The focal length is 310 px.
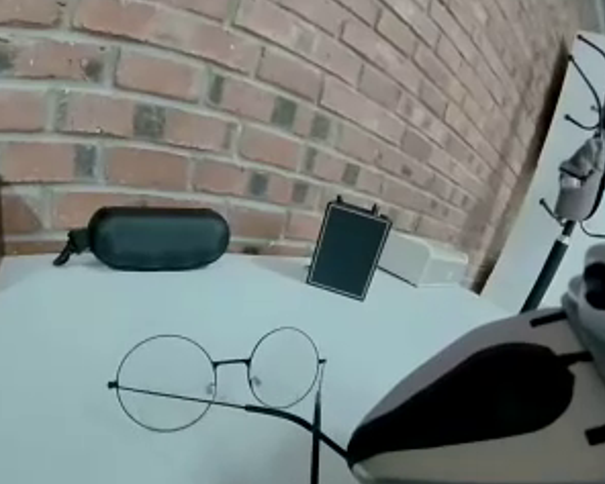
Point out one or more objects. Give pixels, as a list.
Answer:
- glasses [215, 380]

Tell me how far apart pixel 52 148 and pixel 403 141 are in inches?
25.19

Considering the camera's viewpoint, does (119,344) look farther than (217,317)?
No

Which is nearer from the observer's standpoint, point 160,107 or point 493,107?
point 160,107

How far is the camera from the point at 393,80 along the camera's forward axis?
622 mm

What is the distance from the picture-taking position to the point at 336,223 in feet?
1.36

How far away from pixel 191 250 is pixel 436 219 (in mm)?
761

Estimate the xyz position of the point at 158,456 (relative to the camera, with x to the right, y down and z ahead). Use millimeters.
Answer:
(-77, 105, 124)

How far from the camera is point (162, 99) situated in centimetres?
38.9

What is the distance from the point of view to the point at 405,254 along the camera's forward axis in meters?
0.64

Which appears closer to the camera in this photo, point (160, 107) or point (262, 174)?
point (160, 107)

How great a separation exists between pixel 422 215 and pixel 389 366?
65.4cm

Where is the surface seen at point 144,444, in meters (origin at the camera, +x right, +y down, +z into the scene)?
(-0.087, 0.101, 0.129)

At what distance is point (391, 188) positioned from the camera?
28.68 inches

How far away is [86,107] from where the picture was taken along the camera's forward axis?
0.34 meters

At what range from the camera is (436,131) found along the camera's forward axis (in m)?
0.76

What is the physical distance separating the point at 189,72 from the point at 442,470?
0.48 meters

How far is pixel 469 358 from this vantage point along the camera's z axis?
4.47 inches
